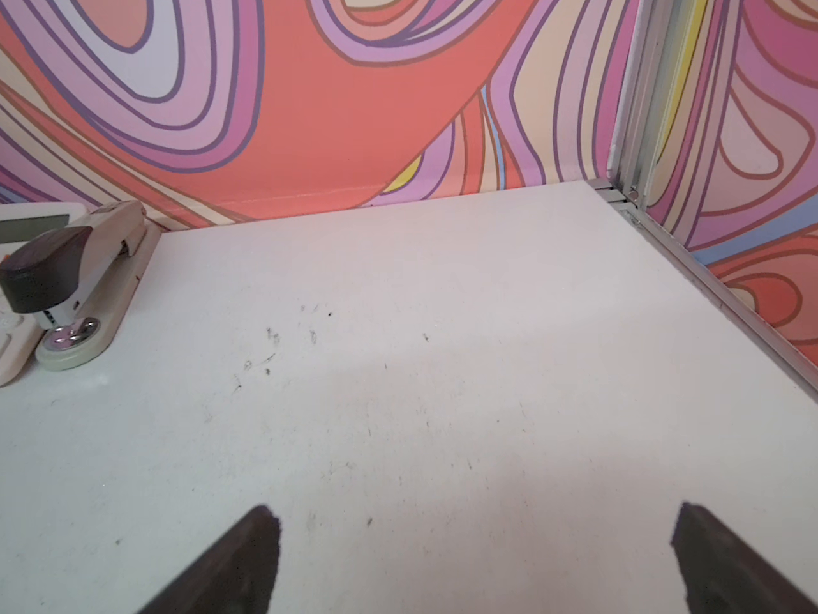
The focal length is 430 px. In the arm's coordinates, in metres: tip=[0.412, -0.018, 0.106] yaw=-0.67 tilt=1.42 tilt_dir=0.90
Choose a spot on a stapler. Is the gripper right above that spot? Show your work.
Stapler: pixel (76, 282)
Going straight down, the gripper lands: below the image
Offset right in the image ≈ -0.234 m
Offset up in the image ≈ 0.167 m
Image right, in the arm's axes = (cos(yaw), sin(yaw)) = (cos(-0.67), sin(-0.67)) = (0.784, -0.621)
Image up, in the arm's axes = (-sin(yaw), cos(yaw)) = (0.621, 0.784)
Move = offset right × image right + offset up × image up = -0.234 × (0.784, -0.621) + 0.167 × (0.621, 0.784) = (-0.080, 0.276) m
Goal = tip + move = (0.412, -0.018) + (-0.080, 0.276) = (0.332, 0.258) m
Length of the move = √((-0.080)² + 0.276²) = 0.287 m
Lined up (within 0.02 m)? 0.287 ≥ 0.02, so no
